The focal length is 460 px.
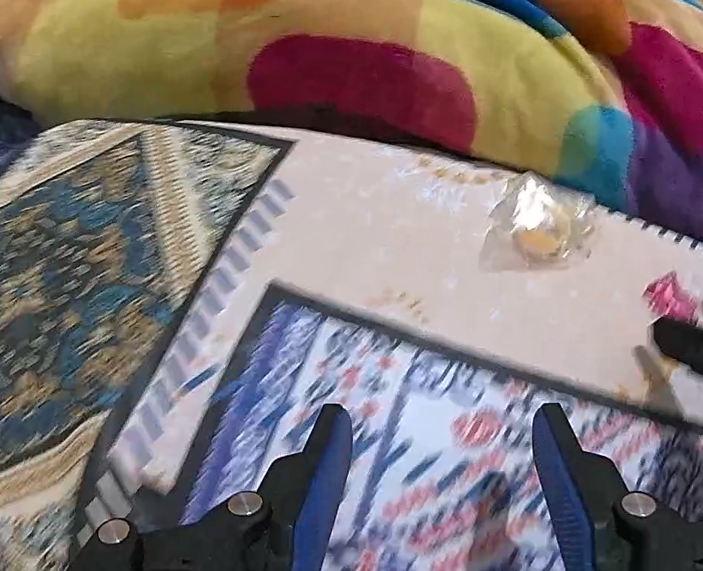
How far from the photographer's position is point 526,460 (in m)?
0.14

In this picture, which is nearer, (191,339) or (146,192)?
(191,339)

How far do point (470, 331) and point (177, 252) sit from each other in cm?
12.3

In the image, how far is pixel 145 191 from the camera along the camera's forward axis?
0.21 metres

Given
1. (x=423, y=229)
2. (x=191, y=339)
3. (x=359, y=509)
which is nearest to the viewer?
(x=359, y=509)

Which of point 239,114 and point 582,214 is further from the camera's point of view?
point 239,114

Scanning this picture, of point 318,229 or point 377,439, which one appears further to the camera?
point 318,229

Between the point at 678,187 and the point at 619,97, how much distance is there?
6.8 cm

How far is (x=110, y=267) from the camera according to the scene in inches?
7.17

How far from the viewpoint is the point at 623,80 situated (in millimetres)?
232

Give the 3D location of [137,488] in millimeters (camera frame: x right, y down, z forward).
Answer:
(-75, 65, 132)

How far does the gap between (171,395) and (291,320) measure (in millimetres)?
52

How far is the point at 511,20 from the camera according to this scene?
0.795 ft

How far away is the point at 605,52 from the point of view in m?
0.23

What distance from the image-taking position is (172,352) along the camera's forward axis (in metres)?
0.16

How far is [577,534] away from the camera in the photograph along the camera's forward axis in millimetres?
70

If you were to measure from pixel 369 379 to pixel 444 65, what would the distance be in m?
0.18

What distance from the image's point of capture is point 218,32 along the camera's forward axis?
0.24 metres

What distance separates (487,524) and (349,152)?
0.17 meters

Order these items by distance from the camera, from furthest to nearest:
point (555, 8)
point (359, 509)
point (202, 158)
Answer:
point (555, 8), point (202, 158), point (359, 509)

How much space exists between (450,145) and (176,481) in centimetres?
22.2

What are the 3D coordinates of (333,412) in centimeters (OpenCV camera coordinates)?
(-0.5, 3.1, 11.2)

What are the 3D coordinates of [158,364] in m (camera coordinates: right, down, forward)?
(-0.072, 0.027, 0.157)
